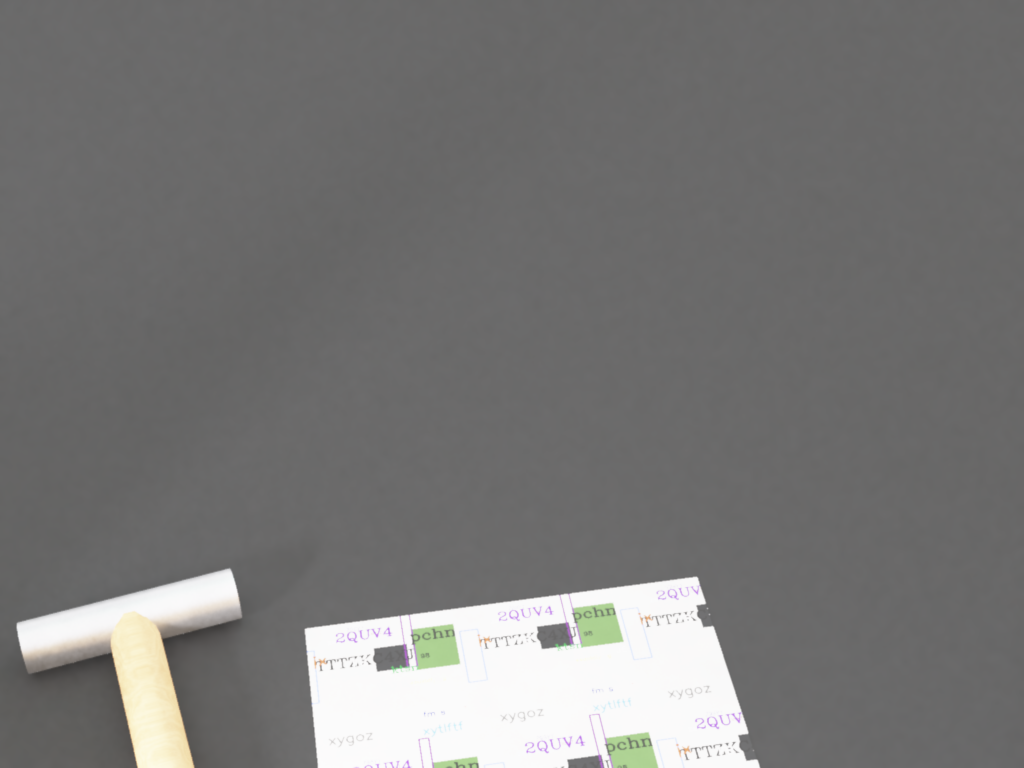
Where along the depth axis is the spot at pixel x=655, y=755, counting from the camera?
33.0 inches
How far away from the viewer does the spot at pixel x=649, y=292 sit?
43.7 inches
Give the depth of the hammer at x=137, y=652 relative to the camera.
33.8 inches
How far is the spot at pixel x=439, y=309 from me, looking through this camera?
43.3 inches
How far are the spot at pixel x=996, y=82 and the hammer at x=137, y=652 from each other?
31.0 inches
